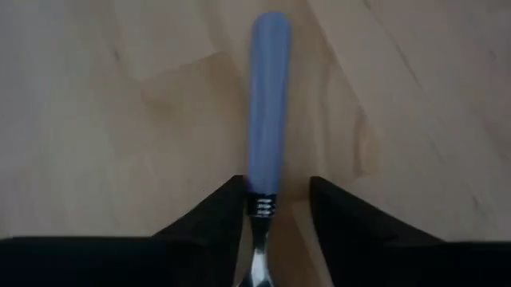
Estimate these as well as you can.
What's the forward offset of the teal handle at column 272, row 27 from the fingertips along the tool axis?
19 millimeters.
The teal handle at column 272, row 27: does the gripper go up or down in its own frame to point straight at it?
Up.
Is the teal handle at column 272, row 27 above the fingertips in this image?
Yes.
